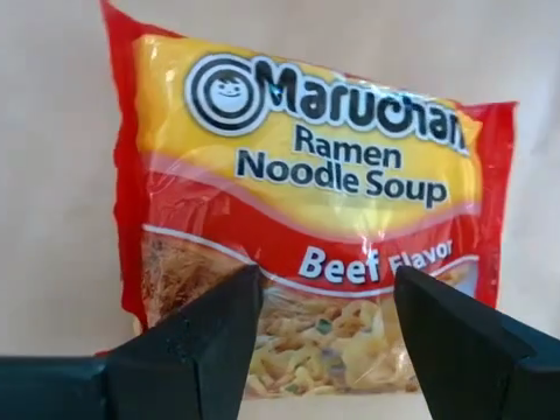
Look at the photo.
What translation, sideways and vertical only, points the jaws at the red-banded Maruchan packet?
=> Left: 0.4 cm and up: 3.0 cm.
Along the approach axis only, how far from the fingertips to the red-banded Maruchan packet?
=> 0.7 cm.
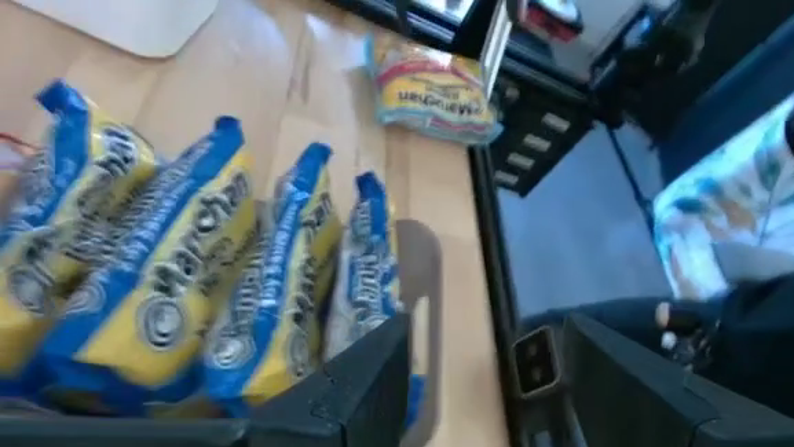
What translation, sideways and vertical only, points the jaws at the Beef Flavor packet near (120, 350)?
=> Left: 12.0 cm and down: 2.7 cm.
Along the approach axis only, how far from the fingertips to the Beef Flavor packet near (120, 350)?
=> 3.3 cm.
